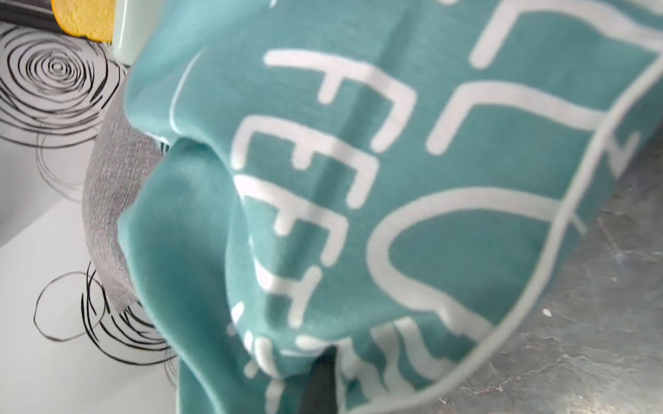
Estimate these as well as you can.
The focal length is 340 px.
Operator: Is pixel (268, 119) nearer to the camera than pixel (49, 7), or the other way round?
Robot: pixel (268, 119)
Operator: What's the range from the camera to pixel (334, 42)? Report lengths in mm.
Robot: 70 mm
Operator: What is the depth value of pixel (483, 397)? Report lengths in mm.
Robot: 237 mm
Operator: Which is the more faraway one, pixel (108, 359) or pixel (648, 186)?
Robot: pixel (108, 359)
